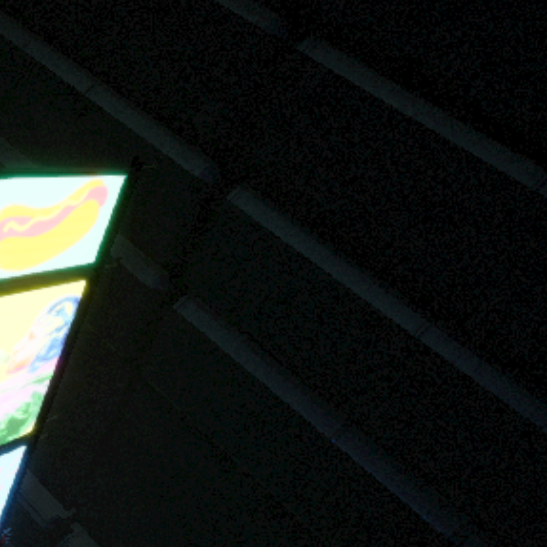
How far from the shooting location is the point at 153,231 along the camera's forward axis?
467 centimetres

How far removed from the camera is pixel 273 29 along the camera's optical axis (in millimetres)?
4143

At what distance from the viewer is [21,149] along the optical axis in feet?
17.2

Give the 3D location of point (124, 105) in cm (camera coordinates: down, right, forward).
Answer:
(-121, -113, 476)

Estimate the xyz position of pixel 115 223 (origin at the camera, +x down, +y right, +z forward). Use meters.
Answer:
(-0.36, -1.17, 4.52)

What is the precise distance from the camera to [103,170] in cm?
410

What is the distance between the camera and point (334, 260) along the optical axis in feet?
13.5

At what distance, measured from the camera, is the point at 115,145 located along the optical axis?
4742 mm

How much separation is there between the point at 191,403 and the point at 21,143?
103 inches

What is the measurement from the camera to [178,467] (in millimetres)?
5142

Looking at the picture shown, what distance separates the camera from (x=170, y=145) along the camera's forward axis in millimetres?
4573

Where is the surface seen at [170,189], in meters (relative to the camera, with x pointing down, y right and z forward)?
(-0.59, -0.77, 4.56)

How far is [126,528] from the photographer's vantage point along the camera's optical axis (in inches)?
219

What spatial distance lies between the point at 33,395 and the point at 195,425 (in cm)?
143
